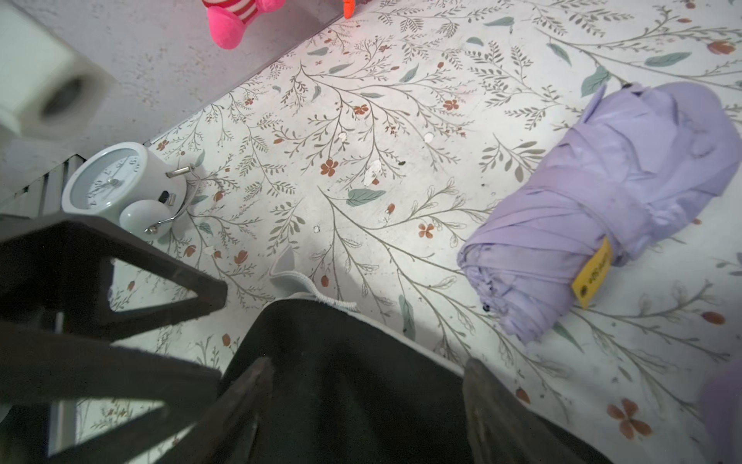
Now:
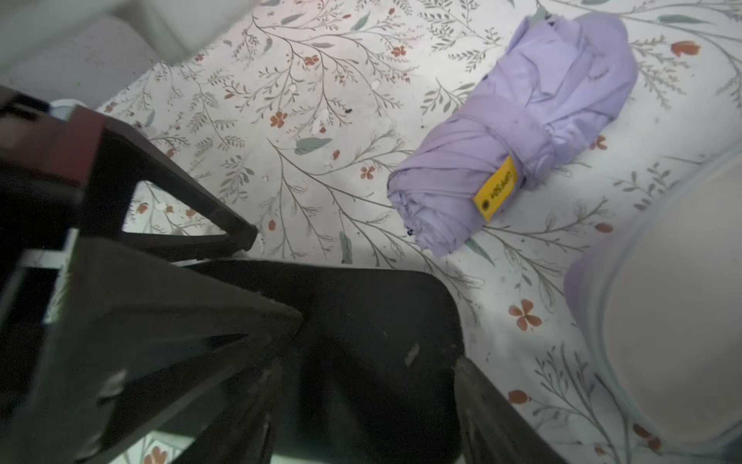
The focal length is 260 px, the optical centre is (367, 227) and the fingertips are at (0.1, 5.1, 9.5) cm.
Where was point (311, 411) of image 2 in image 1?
out of view
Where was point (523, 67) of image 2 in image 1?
[614, 140]
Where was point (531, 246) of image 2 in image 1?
[625, 332]
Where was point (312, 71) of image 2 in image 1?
[362, 121]
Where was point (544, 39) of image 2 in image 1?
[633, 112]
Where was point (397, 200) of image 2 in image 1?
[474, 273]
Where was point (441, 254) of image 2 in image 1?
[528, 340]
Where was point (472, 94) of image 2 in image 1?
[549, 162]
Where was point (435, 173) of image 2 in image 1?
[526, 253]
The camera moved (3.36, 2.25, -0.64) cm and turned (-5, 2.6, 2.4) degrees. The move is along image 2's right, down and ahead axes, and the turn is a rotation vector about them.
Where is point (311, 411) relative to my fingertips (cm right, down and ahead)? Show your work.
In image 1: out of view, so can't triangulate
Depth: about 12.1 cm
Right of the camera: about -2.6 cm
Down from the camera: about 8.0 cm
Offset = (right, down, depth) - fingertips = (-2.6, 8.0, 12.1) - (0.1, 5.1, 9.5) = (-2.7, 2.9, 2.6) cm
Would closing now pinch that exact spot? no
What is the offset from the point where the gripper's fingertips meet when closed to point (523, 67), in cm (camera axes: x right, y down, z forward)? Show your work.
In image 1: (614, 140)
Lens distortion: small
Corrected for the turn = (614, 140) rotated by (5, -2.6, -2.4) degrees = (596, 108)
Shift in x = 596 - 523 = 73 px
Pixels from centre = 596 - 367 = 229 px
Depth = (focal length * move right - pixels from centre * move ahead) / shift = (260 * 3.36 - 229 * (-0.64)) / 73 = (873.6 - (-146.56)) / 73 = 1020.16 / 73 = 14.0 cm
Right of the camera: about 8.4 cm
Down from the camera: about -8.1 cm
Offset = (right, down, depth) - fingertips = (8.4, -8.1, 14.0) - (0.1, 5.1, 9.5) = (8.3, -13.2, 4.5) cm
Would closing now pinch that exact spot? no
